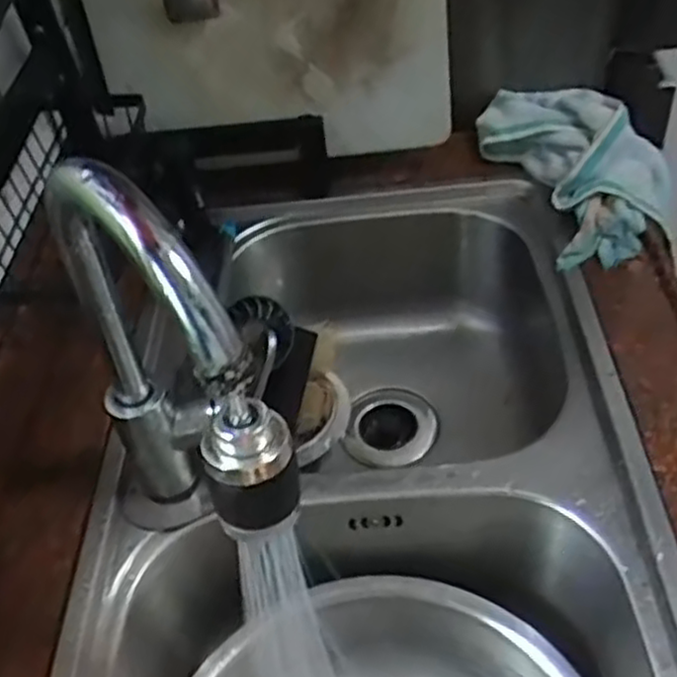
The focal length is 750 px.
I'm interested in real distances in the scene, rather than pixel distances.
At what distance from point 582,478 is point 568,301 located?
18.7cm

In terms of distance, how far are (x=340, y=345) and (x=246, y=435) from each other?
1.872ft

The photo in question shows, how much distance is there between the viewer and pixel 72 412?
0.637m

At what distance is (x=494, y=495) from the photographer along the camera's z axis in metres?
0.581

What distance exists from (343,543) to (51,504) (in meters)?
0.234

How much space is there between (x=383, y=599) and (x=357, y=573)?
0.031m

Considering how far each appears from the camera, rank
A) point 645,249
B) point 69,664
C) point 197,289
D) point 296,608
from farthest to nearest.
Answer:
point 645,249 > point 296,608 > point 69,664 > point 197,289

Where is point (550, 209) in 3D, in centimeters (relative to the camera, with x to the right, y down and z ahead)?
(21.8, -13.3, 77.1)

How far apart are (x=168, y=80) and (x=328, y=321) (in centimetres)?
32.3

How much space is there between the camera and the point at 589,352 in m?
0.634

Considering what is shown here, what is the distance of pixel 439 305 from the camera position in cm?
88.2

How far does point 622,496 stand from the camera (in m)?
0.556

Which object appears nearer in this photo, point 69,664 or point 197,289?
point 197,289

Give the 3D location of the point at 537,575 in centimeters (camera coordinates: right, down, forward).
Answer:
(16.8, 20.0, 62.9)

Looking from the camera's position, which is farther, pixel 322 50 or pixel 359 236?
pixel 359 236

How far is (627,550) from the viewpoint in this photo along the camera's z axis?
0.532m

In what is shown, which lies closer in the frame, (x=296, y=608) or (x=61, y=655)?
(x=61, y=655)

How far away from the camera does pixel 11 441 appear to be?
608 millimetres

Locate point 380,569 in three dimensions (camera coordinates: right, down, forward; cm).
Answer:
(3.6, 19.8, 64.0)

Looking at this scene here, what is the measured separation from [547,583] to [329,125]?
49.7cm

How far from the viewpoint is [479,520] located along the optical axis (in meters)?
0.606

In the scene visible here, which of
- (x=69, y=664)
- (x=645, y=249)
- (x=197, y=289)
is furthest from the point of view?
(x=645, y=249)

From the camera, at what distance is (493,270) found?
32.64 inches
